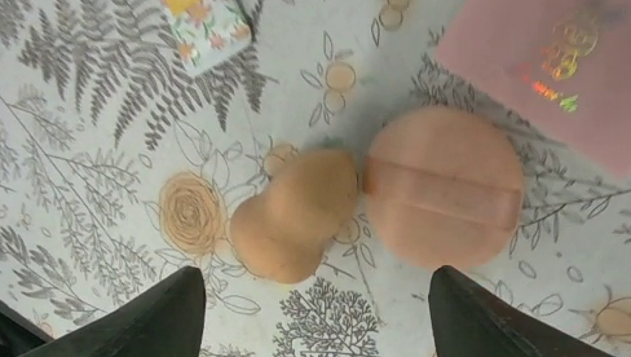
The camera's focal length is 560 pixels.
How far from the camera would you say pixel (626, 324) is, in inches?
7.2
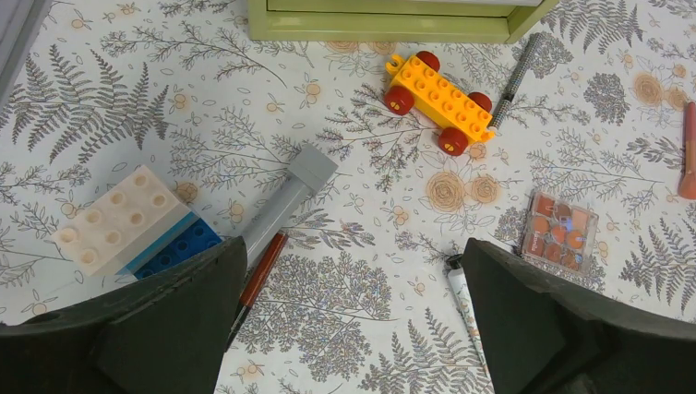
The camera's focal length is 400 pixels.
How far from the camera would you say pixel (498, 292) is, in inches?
4.5
